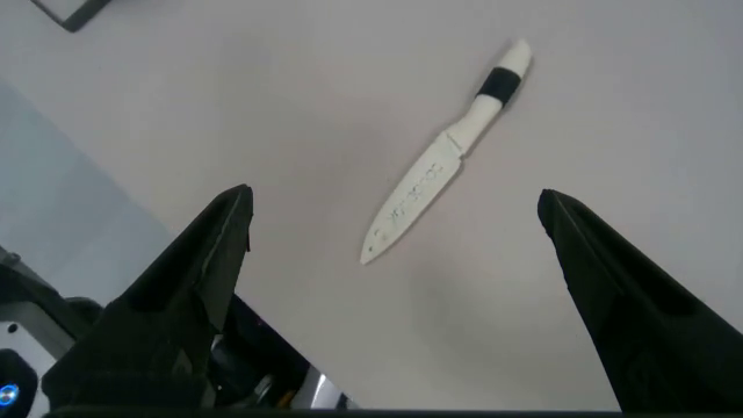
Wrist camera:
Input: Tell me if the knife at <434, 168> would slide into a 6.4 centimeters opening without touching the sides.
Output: yep
